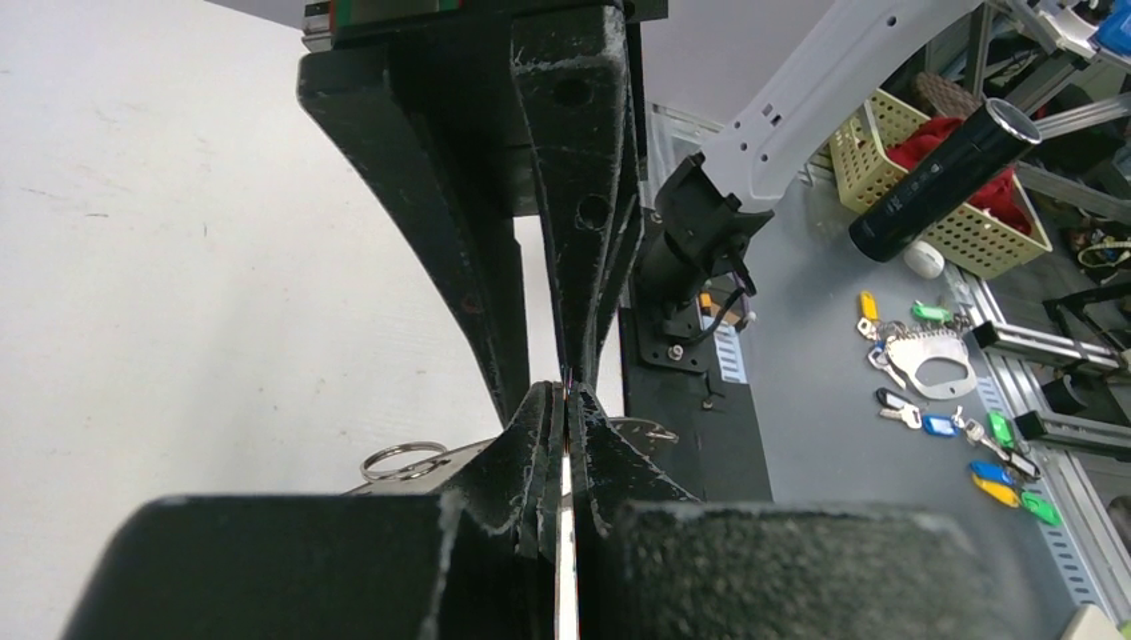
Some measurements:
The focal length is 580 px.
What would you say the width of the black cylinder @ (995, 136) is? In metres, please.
About 0.065 metres.

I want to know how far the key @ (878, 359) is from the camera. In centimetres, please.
About 64.7 centimetres.

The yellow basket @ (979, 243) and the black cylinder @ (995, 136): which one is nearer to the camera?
The black cylinder.

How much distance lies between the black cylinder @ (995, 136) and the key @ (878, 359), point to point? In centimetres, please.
About 26.5 centimetres.

